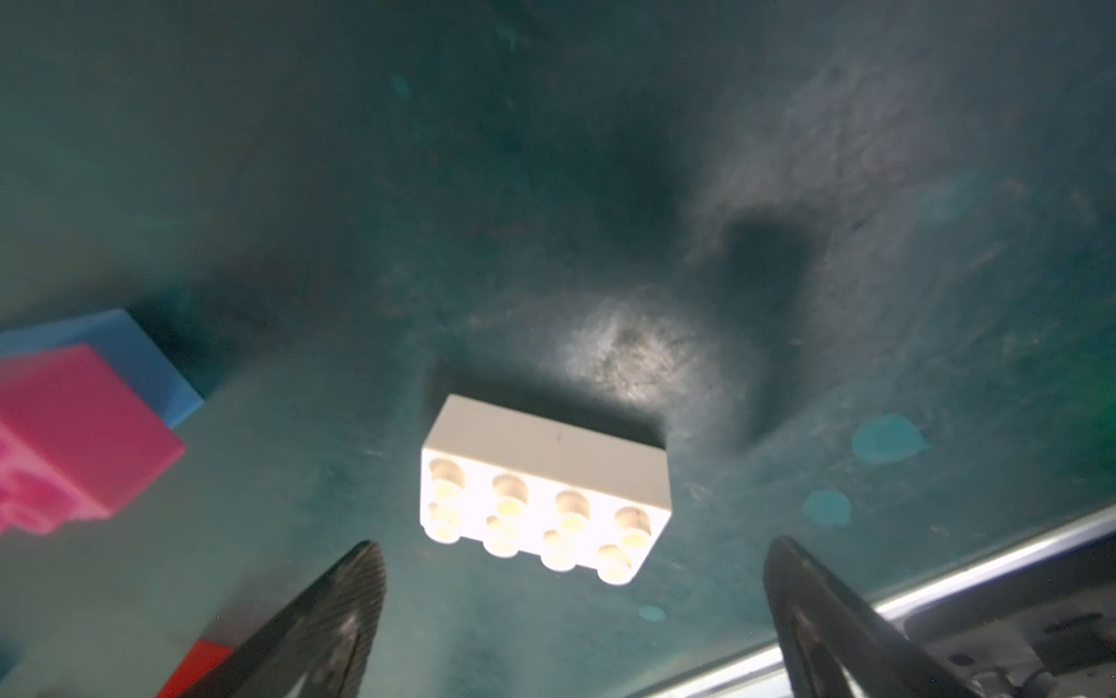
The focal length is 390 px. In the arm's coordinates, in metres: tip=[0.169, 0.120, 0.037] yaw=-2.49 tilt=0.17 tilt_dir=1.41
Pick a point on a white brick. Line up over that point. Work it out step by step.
White brick: pixel (543, 489)
Going straight down, the gripper lands at: (569, 529)
Error right in the picture ≈ -0.007 m
Error up in the picture ≈ 0.010 m
Picture right, in the arm's axes = (cos(yaw), sin(yaw)) = (cos(-2.49), sin(-2.49)) = (-0.795, -0.606)
Picture up, in the arm's axes = (-sin(yaw), cos(yaw)) = (0.606, -0.795)
Move = error right × picture right + error up × picture up = -0.007 × (-0.795, -0.606) + 0.010 × (0.606, -0.795) = (0.012, -0.004) m
New position = tip + move = (0.169, 0.120) + (0.012, -0.004) = (0.181, 0.116) m
Length of the move = √(0.012² + (-0.004)²) = 0.013 m
Lined up to begin with (within 0.02 m)? 0.013 < 0.02, so yes
